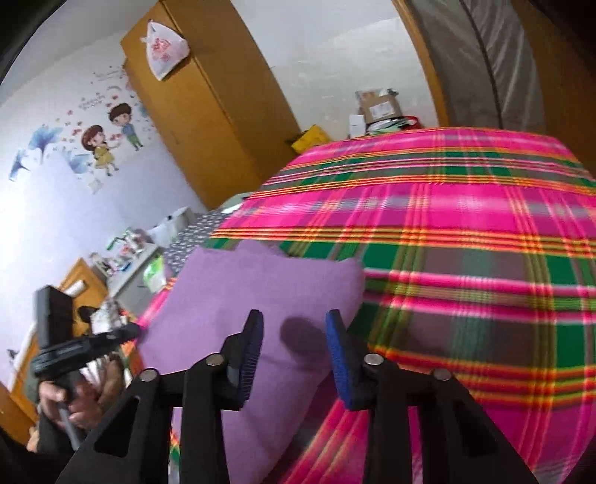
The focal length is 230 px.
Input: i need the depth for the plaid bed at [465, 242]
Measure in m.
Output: 0.184
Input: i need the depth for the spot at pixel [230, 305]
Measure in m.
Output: 0.194
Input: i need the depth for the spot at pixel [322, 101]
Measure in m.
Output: 1.248
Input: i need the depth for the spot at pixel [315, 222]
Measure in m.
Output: 0.324
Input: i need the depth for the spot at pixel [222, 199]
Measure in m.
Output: 1.479
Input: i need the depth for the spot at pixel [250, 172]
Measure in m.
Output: 1.250
